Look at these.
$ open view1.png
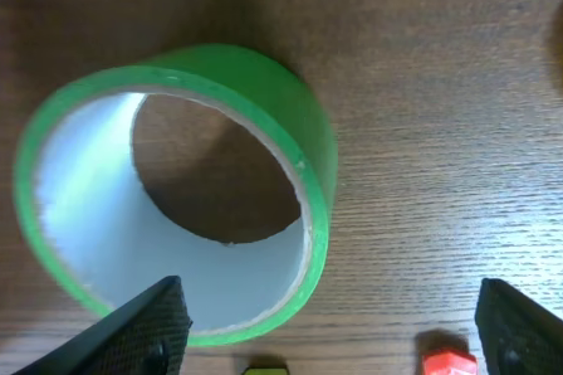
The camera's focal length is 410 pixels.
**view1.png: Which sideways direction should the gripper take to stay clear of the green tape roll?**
right

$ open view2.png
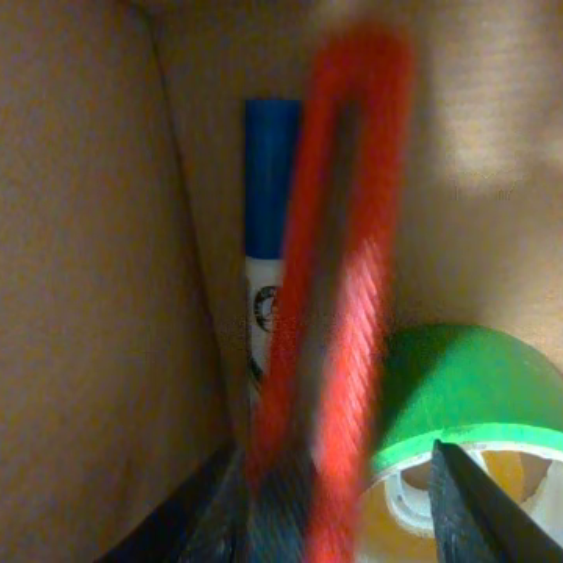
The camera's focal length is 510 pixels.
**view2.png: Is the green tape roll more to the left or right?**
right

